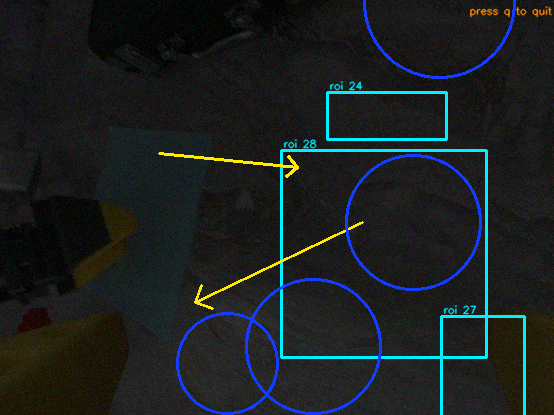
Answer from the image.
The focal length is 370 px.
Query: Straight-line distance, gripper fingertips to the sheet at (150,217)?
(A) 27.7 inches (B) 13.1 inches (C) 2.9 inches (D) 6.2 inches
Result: B
